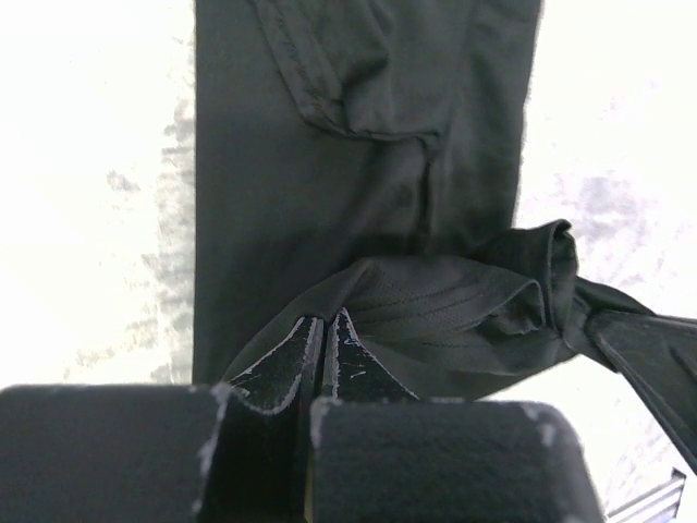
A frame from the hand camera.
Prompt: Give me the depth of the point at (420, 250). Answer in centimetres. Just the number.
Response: 27.2

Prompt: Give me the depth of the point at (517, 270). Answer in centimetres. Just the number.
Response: 19.8

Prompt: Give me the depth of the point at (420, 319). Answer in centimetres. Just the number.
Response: 16.7

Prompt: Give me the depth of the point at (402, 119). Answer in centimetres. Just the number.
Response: 24.2

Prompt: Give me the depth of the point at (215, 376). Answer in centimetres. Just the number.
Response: 24.0

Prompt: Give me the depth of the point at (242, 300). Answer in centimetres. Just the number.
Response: 23.6

